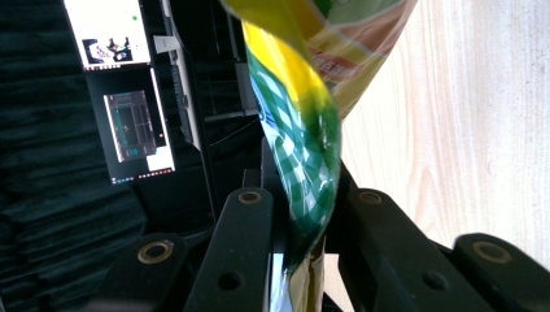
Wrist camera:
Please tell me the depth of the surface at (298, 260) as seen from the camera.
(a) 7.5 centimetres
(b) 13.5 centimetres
a
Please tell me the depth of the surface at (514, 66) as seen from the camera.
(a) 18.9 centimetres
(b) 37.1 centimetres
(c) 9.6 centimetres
a
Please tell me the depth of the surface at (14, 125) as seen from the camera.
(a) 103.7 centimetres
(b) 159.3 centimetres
b
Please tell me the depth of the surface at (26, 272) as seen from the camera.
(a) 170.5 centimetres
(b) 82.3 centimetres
a
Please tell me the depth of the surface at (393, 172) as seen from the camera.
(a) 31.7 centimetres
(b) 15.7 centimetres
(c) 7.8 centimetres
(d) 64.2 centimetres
a
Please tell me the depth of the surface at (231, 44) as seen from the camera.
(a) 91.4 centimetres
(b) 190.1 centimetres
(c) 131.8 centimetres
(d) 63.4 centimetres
c
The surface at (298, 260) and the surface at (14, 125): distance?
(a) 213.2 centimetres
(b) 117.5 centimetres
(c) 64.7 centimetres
a
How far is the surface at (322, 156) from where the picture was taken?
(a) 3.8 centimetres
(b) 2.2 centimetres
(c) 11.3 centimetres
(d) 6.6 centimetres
d
